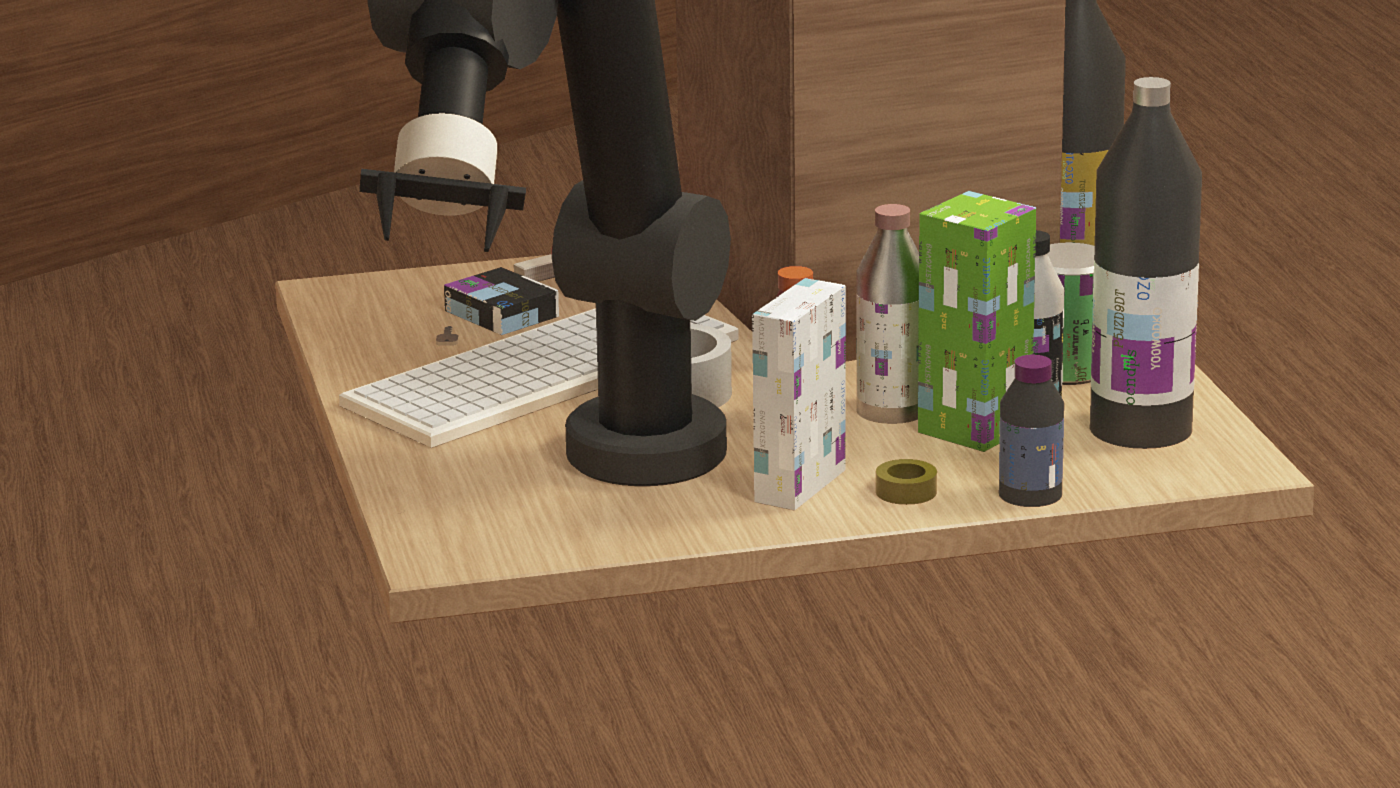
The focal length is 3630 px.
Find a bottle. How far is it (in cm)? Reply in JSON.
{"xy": [1031, 436], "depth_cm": 295.5}
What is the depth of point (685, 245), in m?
2.96
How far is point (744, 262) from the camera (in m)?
3.34
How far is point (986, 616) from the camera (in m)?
4.43
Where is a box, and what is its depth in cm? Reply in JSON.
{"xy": [972, 313], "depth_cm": 304.5}
